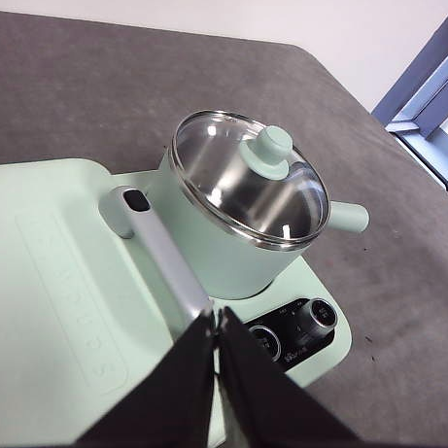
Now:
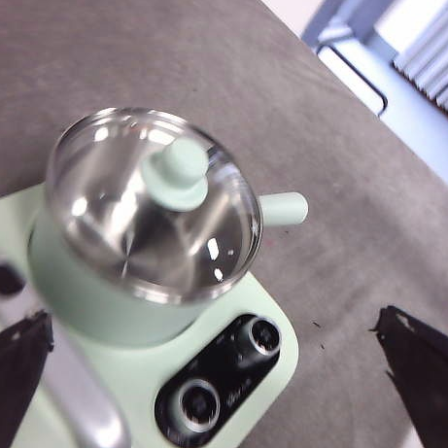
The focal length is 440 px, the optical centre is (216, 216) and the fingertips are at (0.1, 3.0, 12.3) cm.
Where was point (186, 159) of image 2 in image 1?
[277, 138]
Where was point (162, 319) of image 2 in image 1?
[243, 267]
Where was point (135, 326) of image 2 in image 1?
[223, 269]
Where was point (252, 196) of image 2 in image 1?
[322, 190]
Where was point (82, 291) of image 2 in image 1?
[185, 228]
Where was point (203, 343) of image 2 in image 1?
[268, 309]
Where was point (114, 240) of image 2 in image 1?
[214, 193]
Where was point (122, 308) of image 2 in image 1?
[217, 244]
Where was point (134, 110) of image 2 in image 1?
[236, 115]
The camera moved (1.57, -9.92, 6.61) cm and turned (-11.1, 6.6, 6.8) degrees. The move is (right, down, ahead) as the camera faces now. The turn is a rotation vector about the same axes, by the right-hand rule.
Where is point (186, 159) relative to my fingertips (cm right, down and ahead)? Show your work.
In image 1: (277, 138)
Lens distortion: small
Without the rotation = (277, 138) rotated by (11.1, -6.6, -6.8) degrees = (213, 43)
Disparity in y = 43 - 159 = -116 px
Pixels from centre = 43 - 216 = -173 px
Depth = (focal length × move down - pixels from centre × move ahead) / disparity = (440 × (-9.92) - (-173) × 6.61) / (-116) = (-4364.8 - (-1143.53)) / (-116) = -3221.27 / (-116) = 27.8 cm
Right of the camera = (x - centre x) × depth / focal length = (186 - 216) × 27.8 / 440 = -1.9 cm
Down from the camera = (y - centre y) × depth / focal length = (159 - 216) × 27.8 / 440 = -3.6 cm
From the fingertips = (right, down, depth) - fingertips = (-1.9, -3.6, 27.8) - (0.1, 3.0, 12.3) = (-2.0, -6.6, 15.5) cm
If I closed now, would that point be between the fingertips? no
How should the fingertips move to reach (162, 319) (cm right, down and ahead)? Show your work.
In image 1: (243, 267)
Lens distortion: small
Without the rotation = (243, 267) rotated by (11.1, -6.6, -6.8) degrees = (193, 181)
Disparity in y = 181 - 319 = -138 px
Pixels from centre = 181 - 216 = -35 px
Depth = (focal length × move down - pixels from centre × move ahead) / disparity = (440 × (-9.92) - (-35) × 6.61) / (-138) = (-4364.8 - (-231.35)) / (-138) = -4133.45 / (-138) = 30.0 cm
Right of the camera = (x - centre x) × depth / focal length = (162 - 216) × 30.0 / 440 = -3.7 cm
Down from the camera = (y - centre y) × depth / focal length = (319 - 216) × 30.0 / 440 = 7.0 cm
From the fingertips = (right, down, depth) - fingertips = (-3.7, 7.0, 30.0) - (0.1, 3.0, 12.3) = (-3.8, 4.0, 17.7) cm
If I closed now, would that point be between the fingertips? no
